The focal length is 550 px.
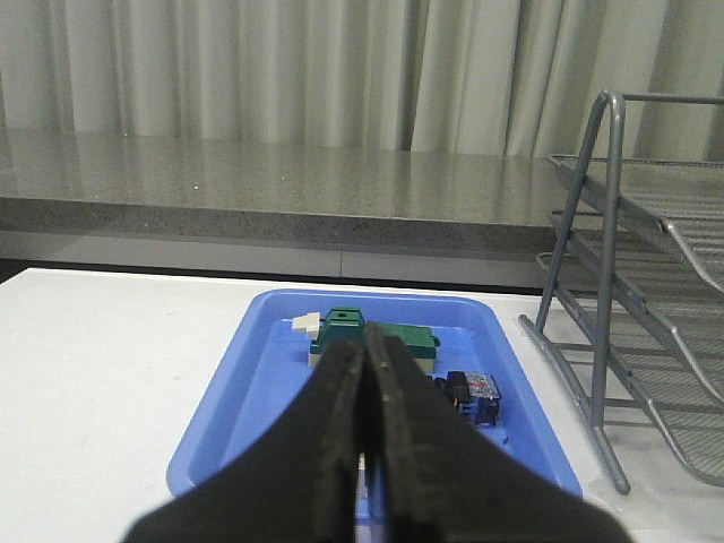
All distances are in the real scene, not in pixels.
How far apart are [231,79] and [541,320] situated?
971 mm

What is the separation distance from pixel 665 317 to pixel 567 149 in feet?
3.527

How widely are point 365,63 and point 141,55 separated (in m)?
0.502

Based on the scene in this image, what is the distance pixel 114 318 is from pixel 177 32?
2.828ft

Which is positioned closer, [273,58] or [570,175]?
[570,175]

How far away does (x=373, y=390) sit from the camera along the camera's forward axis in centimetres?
10.2

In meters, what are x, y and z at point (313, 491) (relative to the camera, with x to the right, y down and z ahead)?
(-0.006, 0.028, 0.064)

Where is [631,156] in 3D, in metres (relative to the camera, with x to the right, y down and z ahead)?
(0.654, -0.218, 1.361)

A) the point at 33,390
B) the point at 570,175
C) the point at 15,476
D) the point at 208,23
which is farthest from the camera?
the point at 208,23

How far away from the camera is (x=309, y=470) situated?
6.9 cm

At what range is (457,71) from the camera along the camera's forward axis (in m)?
1.276

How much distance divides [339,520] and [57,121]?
4.926ft

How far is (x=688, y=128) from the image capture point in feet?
4.367

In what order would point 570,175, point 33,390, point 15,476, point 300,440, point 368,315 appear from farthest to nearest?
point 368,315 > point 570,175 > point 33,390 > point 15,476 > point 300,440

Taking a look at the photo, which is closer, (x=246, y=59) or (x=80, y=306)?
(x=80, y=306)

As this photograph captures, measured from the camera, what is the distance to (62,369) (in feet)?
1.697

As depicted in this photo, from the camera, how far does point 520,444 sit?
42.1 cm

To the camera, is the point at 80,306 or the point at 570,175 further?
the point at 80,306

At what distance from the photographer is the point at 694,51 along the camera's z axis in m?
1.262

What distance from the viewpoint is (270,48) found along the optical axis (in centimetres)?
124.1

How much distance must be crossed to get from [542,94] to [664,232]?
1.028 meters

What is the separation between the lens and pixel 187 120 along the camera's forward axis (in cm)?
132.6

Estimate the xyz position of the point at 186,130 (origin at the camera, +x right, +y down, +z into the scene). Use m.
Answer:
(-0.424, -0.277, 1.336)
